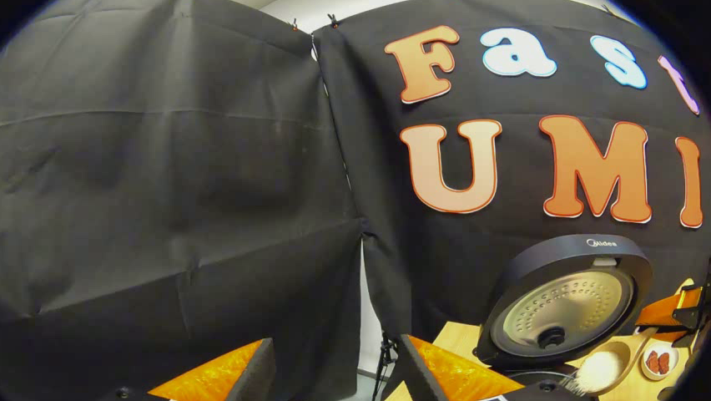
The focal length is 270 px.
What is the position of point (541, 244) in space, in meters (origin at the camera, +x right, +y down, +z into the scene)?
(0.195, 0.044, 0.225)

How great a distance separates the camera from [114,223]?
338mm

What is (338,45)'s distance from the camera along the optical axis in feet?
3.463

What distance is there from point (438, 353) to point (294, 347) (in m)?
0.792

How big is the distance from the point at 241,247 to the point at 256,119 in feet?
1.352

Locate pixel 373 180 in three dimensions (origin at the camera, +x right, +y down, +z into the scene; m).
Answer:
(0.068, -0.085, 1.005)

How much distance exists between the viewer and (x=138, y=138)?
39.6cm

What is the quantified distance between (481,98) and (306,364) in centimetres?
117.6

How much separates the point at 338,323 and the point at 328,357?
19.5 centimetres

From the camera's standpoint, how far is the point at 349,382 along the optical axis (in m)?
1.022

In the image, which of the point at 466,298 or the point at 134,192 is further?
the point at 466,298

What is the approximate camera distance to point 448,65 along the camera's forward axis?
2.469ft

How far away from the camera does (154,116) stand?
1.412ft

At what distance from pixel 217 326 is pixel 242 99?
2.219ft

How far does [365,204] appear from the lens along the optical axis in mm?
1021

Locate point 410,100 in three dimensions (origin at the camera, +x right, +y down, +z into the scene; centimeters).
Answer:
(19.8, -39.7, 86.1)

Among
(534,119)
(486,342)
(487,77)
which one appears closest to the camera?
(486,342)

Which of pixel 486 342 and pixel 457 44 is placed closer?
pixel 486 342

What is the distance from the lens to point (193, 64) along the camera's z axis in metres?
0.524

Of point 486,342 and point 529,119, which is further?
point 529,119

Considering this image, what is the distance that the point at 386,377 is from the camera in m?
1.060

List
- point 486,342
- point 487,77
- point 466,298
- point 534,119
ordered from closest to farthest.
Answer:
point 486,342 → point 534,119 → point 487,77 → point 466,298

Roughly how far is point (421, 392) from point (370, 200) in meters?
0.932
